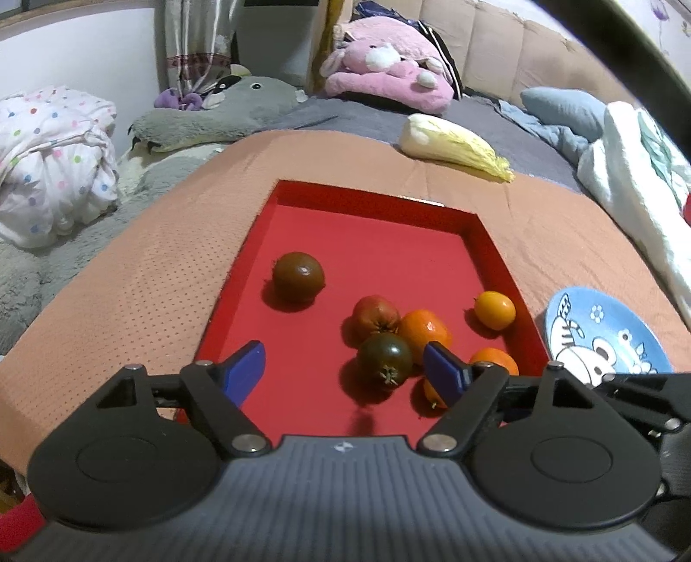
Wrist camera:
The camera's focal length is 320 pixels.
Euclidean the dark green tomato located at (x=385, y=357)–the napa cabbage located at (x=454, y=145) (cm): 46
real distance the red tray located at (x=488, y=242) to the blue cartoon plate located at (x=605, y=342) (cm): 18
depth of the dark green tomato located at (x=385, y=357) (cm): 19
